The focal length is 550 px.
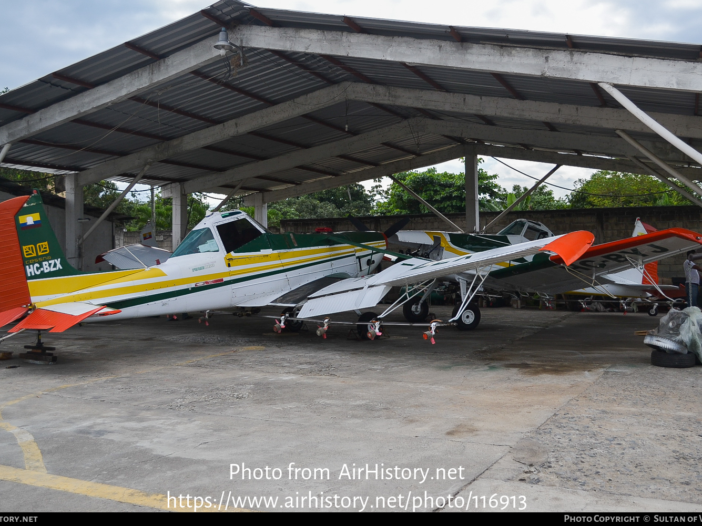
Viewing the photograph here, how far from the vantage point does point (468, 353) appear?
1022cm

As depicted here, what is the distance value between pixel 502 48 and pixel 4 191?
1698 cm

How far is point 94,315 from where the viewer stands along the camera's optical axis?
872cm

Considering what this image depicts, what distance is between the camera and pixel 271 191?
26.7 metres

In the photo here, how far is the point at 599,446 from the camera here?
4.68 m

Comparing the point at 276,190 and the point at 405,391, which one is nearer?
the point at 405,391

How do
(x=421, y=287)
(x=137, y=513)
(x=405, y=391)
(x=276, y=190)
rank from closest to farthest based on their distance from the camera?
(x=137, y=513) → (x=405, y=391) → (x=421, y=287) → (x=276, y=190)

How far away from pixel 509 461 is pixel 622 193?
124 feet

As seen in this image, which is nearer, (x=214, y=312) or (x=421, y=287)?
(x=421, y=287)

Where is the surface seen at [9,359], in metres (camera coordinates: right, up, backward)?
(-6.06, -1.71, -9.71)

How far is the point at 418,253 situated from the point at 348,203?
80.7 feet

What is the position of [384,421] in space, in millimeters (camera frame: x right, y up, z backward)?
(338, -1618, -5620)

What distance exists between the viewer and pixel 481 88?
40.9ft

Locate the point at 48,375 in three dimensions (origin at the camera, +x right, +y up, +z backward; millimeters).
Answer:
(-4668, -1735, -8431)

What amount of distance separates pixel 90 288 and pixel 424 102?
880cm

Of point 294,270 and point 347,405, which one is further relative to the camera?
point 294,270

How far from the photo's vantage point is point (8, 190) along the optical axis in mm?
18624

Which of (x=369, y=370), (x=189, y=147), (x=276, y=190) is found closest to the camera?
(x=369, y=370)

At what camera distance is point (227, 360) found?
31.5 feet

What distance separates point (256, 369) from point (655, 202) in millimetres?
33336

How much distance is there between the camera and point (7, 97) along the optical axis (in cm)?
1255

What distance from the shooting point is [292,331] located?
13.4 m

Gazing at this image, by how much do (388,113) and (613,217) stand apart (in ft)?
35.2
